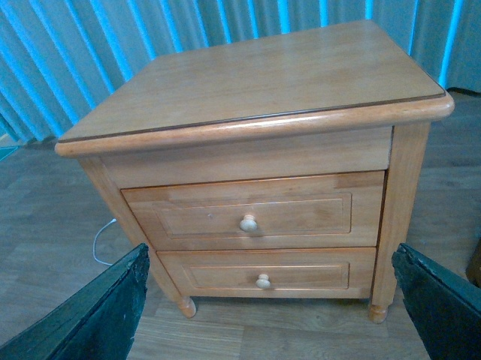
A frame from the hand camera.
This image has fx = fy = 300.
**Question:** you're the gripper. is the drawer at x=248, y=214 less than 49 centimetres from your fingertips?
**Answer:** Yes.

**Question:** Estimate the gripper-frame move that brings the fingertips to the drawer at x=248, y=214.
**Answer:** Right: 0.2 centimetres, down: 19.4 centimetres, forward: 28.9 centimetres.

